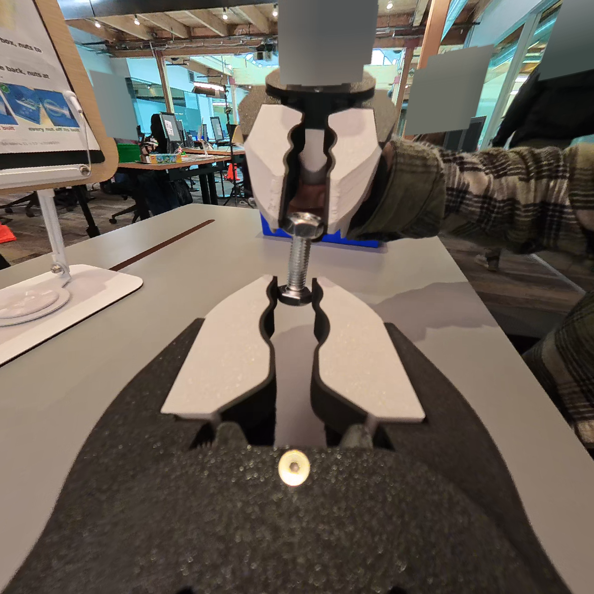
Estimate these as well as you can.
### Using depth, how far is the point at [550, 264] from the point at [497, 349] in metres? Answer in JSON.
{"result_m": 3.034}

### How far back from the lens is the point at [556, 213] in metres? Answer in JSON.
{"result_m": 0.266}

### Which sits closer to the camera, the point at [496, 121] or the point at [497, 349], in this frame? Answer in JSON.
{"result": "point at [497, 349]"}

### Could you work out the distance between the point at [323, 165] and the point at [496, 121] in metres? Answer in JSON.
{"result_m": 5.612}

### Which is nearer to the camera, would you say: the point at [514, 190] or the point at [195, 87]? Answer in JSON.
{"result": "point at [514, 190]"}

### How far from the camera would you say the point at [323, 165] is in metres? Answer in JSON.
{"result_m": 0.182}

